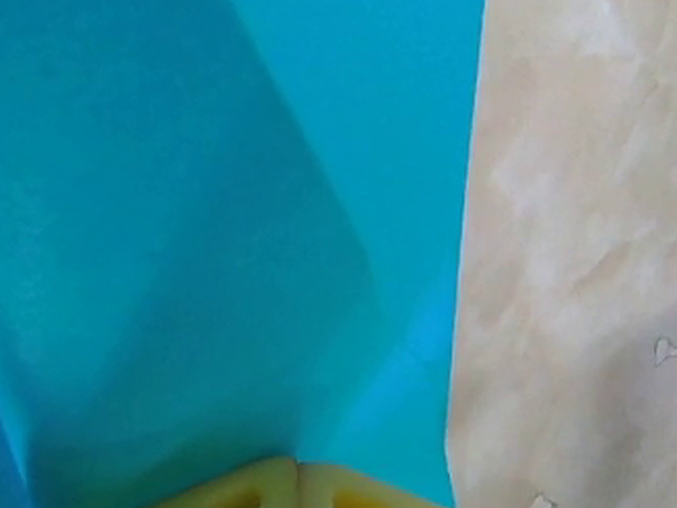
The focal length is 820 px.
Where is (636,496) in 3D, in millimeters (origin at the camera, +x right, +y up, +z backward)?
(71, -58, -201)

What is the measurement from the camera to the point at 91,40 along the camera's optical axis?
0.062 metres

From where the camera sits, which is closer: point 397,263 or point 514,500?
point 397,263

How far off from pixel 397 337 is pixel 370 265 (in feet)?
0.043

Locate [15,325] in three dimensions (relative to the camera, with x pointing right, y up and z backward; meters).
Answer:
(-0.026, -0.006, -0.064)

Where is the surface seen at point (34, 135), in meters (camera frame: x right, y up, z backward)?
(-0.023, 0.009, -0.060)

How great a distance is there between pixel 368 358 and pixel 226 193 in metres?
0.034

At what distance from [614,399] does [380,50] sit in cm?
11.2

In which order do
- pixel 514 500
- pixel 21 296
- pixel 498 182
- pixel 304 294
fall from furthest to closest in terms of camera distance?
pixel 514 500 → pixel 498 182 → pixel 304 294 → pixel 21 296

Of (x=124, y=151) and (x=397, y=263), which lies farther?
(x=397, y=263)

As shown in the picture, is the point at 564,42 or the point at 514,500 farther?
the point at 514,500

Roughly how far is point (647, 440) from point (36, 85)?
0.175 m

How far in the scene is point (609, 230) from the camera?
0.147m

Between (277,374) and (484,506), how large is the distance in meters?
0.066

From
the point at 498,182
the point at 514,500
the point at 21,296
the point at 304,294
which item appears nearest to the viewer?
the point at 21,296

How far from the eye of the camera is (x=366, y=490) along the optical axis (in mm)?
85

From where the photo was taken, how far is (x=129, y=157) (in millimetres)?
67

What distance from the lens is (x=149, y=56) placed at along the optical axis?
6.6cm

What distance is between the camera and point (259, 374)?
87mm

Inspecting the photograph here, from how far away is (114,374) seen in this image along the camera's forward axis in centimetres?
7.3

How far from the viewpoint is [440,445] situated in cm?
12.1

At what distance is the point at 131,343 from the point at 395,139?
1.51 inches

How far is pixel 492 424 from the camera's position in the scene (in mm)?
134
